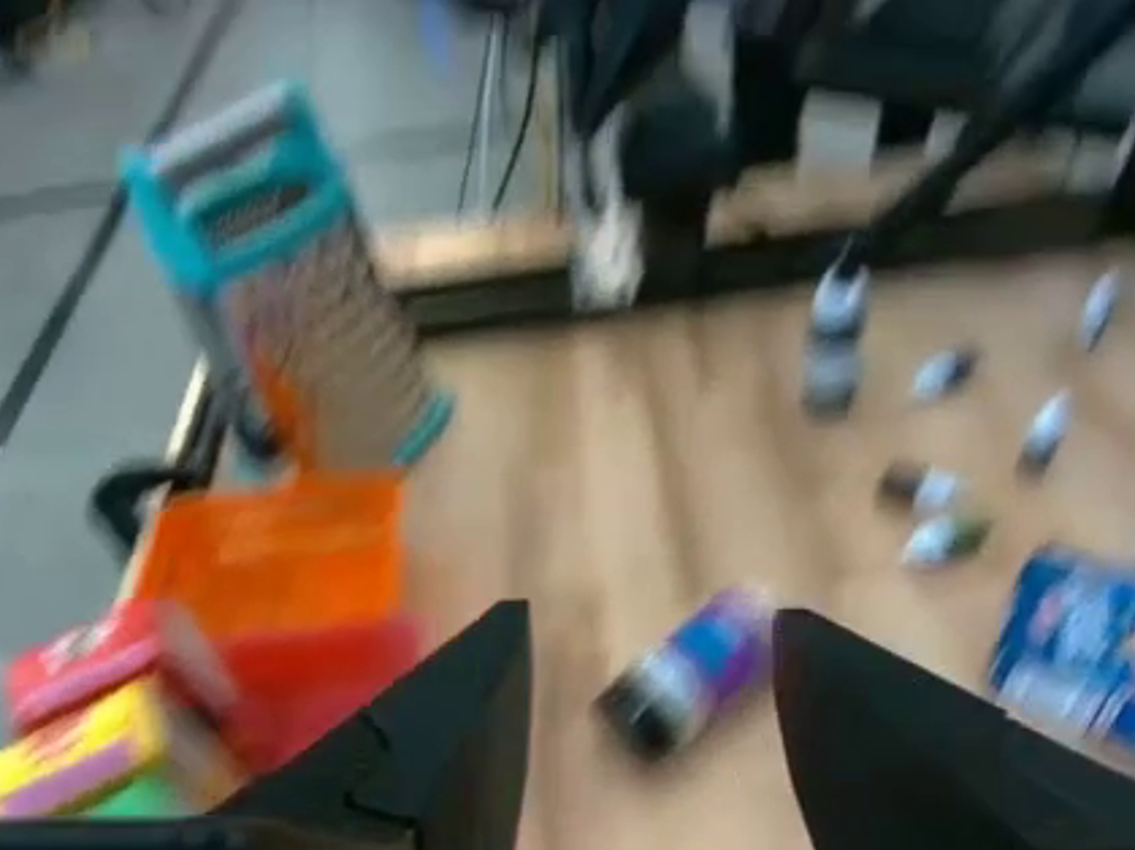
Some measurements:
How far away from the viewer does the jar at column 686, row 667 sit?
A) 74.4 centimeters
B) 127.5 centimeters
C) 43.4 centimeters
C)

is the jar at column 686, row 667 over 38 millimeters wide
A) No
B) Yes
B)

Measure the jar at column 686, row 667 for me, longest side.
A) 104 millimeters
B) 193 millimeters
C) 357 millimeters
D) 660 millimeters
A)

